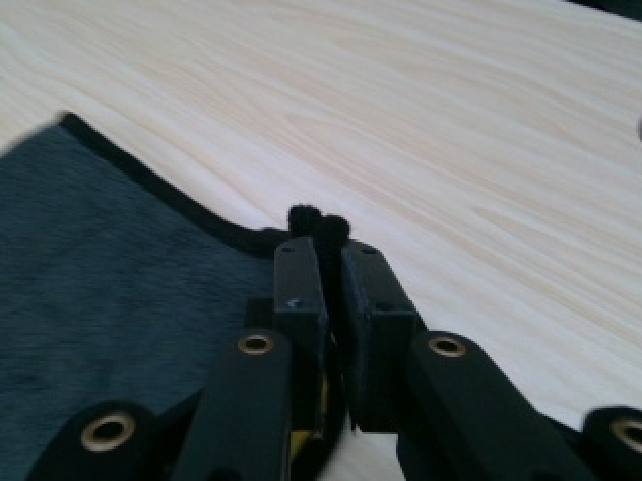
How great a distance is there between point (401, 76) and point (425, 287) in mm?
127

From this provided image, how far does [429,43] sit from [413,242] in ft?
0.456

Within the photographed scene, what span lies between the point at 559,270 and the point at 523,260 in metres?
0.013

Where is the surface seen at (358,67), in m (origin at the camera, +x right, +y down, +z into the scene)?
(0.020, -0.094, 0.244)

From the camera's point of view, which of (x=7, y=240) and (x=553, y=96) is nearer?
(x=7, y=240)

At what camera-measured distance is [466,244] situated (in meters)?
0.178

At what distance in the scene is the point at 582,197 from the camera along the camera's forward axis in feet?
0.629

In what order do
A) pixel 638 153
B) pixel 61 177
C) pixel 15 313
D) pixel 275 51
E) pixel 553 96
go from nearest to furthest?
pixel 15 313 → pixel 61 177 → pixel 638 153 → pixel 553 96 → pixel 275 51

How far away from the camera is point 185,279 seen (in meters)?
0.160

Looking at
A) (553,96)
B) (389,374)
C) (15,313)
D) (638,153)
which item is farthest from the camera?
(553,96)

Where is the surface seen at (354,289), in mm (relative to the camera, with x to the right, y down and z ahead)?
(6, 9, 86)

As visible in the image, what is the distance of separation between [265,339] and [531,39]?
0.258 metres

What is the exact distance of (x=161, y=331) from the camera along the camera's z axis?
5.88 inches

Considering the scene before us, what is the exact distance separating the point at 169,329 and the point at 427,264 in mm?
98

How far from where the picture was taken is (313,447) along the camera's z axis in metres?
0.123

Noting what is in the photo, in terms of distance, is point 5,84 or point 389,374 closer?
point 389,374

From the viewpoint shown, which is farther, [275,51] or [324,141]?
[275,51]

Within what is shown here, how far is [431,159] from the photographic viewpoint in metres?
0.204

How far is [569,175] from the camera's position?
0.652 feet

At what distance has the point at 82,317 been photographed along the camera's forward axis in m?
0.151

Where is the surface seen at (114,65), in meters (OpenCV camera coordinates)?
(-0.121, -0.102, 0.247)

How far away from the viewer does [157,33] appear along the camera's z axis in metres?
0.266
